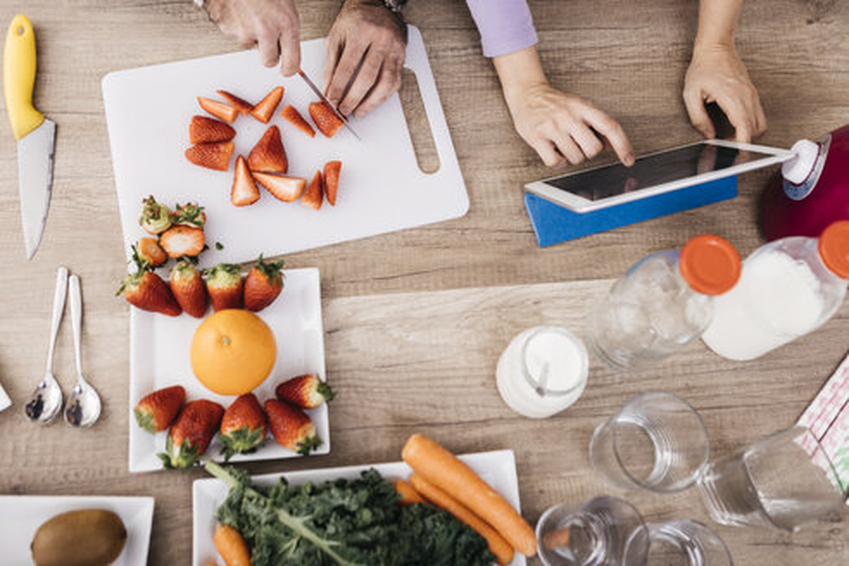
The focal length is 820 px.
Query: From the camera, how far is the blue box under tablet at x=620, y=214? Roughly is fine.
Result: Looks like 79 cm.
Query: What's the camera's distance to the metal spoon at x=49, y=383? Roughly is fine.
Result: The metal spoon at x=49, y=383 sits about 71 cm away.
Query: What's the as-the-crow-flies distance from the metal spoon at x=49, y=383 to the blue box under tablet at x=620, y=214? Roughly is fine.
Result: approx 54 cm
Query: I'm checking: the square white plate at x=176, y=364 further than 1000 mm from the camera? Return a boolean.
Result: false
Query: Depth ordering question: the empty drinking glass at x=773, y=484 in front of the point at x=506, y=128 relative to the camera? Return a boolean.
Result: true
